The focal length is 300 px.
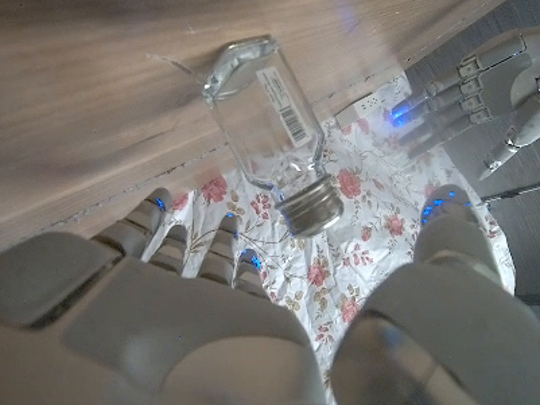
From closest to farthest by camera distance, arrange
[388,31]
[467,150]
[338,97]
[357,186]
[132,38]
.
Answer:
1. [132,38]
2. [388,31]
3. [338,97]
4. [357,186]
5. [467,150]

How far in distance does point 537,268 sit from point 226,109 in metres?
2.347

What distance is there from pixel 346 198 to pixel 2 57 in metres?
0.762

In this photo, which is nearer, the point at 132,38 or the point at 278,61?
the point at 132,38

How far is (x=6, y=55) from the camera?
80 millimetres

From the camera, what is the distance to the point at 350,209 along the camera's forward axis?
78.8 cm

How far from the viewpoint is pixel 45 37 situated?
0.270 ft

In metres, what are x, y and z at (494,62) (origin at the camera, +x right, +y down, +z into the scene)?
(0.274, -0.159, 0.392)

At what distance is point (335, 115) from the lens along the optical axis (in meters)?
0.899

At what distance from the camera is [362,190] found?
32.66 inches

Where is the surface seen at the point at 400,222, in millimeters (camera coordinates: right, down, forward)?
(360, 52, 863)

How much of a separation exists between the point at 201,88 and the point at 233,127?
0.033 metres

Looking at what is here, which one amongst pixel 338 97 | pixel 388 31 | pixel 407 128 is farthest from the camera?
pixel 338 97

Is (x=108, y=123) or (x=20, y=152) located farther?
(x=108, y=123)

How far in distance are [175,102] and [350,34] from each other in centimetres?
16.3

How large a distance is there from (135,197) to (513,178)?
2.043 m

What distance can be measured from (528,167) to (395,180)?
46.73 inches

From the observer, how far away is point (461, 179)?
3.475ft

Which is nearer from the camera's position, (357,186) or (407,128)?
(407,128)

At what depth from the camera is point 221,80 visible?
0.161 m

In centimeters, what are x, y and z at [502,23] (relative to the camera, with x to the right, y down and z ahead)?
(106.2, -75.9, 146.9)

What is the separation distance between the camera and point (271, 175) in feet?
0.527

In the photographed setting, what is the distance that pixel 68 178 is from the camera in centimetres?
18.0
